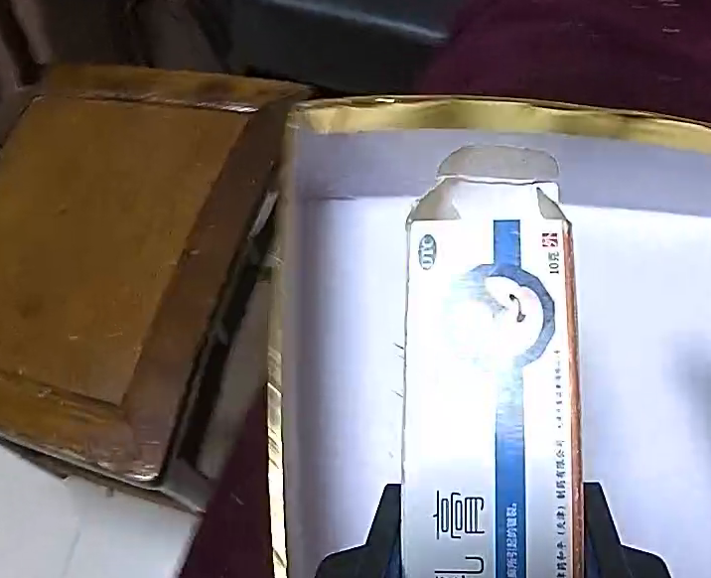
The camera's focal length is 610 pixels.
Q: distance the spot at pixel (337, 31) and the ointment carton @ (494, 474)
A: About 88.9cm
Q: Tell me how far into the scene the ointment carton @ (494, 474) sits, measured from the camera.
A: About 8.6cm
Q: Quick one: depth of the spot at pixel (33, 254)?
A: About 53.0cm
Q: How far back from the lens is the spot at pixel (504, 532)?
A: About 8.2cm
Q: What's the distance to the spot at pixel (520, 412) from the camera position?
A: About 8.8cm
